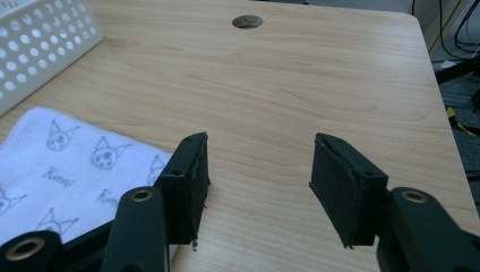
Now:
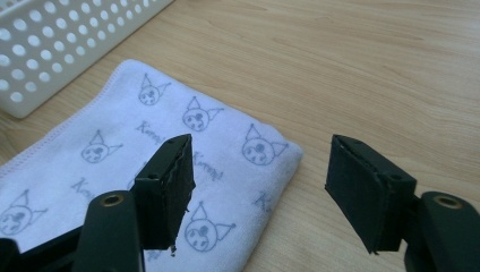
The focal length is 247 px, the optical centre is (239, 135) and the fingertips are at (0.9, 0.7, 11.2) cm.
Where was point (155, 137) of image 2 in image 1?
[64, 182]
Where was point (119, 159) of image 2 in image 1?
[22, 210]
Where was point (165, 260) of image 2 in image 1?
out of view
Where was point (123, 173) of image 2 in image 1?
[26, 225]
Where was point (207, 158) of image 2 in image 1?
[115, 193]
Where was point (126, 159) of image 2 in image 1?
[29, 209]
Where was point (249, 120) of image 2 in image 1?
[154, 152]
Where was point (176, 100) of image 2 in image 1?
[84, 142]
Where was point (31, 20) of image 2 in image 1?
out of view
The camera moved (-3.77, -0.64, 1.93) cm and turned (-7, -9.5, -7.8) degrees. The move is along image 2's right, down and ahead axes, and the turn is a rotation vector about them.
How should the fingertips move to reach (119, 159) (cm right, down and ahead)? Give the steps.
Match in image 1: (22, 210)
Lens distortion: small
Corrected for the turn = (22, 210) rotated by (7, 9.5, 7.8) degrees = (84, 148)
Parallax in x = 84 − 119 = -35 px
Pixels from centre = 84 − 239 = -155 px
Depth = (focal length × move right − pixels from centre × move ahead) / parallax = (247 × (-3.77) − (-155) × 1.93) / (-35) = (-931.19 − (-299.15)) / (-35) = -632.04 / (-35) = 18.1 cm
Right of the camera = (x − centre x) × depth / focal length = (119 − 239) × 18.1 / 247 = -8.8 cm
Down from the camera = (y − centre y) × depth / focal length = (159 − 135) × 18.1 / 247 = 1.8 cm
Offset = (right, down, depth) − fingertips = (-8.8, 1.8, 18.1) − (0.9, 0.7, 11.2) = (-9.7, 1.1, 6.9) cm
Between the fingers? no
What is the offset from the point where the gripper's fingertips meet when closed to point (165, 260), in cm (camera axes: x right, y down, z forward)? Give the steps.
Match in image 1: out of view, so can't triangulate
Estimated depth ≈ 13.2 cm
Right of the camera = (x − centre x) × depth / focal length = (165 − 239) × 13.2 / 247 = -4.0 cm
Down from the camera = (y − centre y) × depth / focal length = (260 − 135) × 13.2 / 247 = 6.7 cm
Offset = (right, down, depth) − fingertips = (-4.0, 6.7, 13.2) − (0.9, 0.7, 11.2) = (-4.9, 6.0, 2.0) cm
Between the fingers? no
